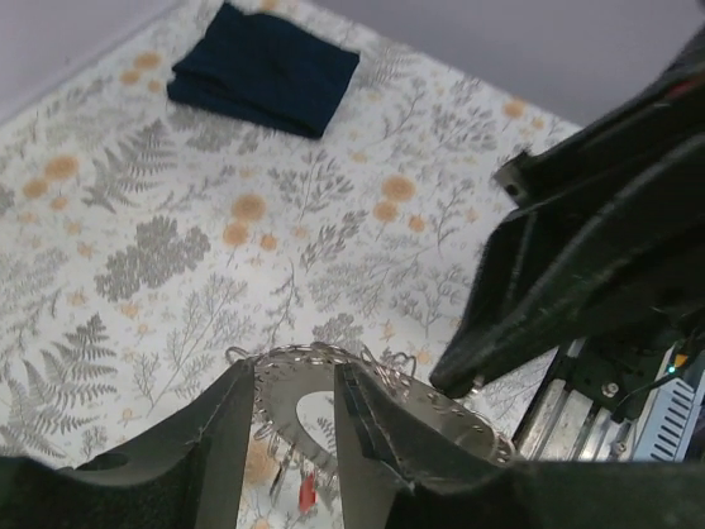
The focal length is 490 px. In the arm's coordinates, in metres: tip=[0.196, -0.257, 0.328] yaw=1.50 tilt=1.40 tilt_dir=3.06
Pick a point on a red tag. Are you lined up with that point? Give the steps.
Red tag: at (306, 500)
Spot straight below the gripper: (281, 515)
Offset right in the image ≈ 0.021 m
Offset up in the image ≈ 0.012 m
Image right, in the arm's axes = (cos(yaw), sin(yaw)) = (cos(1.50), sin(1.50)) = (0.071, 0.997)
Image up, in the arm's axes = (-sin(yaw), cos(yaw)) = (-0.997, 0.071)
Move = offset right · image right + offset up · image up = 0.021 · (0.071, 0.997) + 0.012 · (-0.997, 0.071) = (-0.010, 0.022) m
Target = tip + move = (0.196, -0.257) + (-0.010, 0.022) = (0.186, -0.235) m
Length of the move = √((-0.010)² + 0.022²) = 0.024 m
Lined up (within 0.02 m)? 0.024 ≥ 0.02, so no
